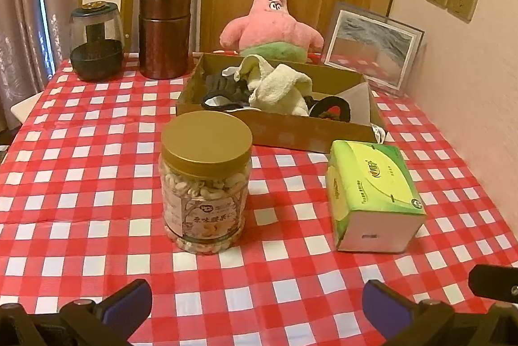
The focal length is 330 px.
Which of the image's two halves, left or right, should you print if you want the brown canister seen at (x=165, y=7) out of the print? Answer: Right
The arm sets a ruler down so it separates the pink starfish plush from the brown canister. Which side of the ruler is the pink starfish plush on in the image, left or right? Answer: Right
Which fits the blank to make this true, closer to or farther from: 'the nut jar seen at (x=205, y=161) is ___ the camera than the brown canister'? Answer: Closer to
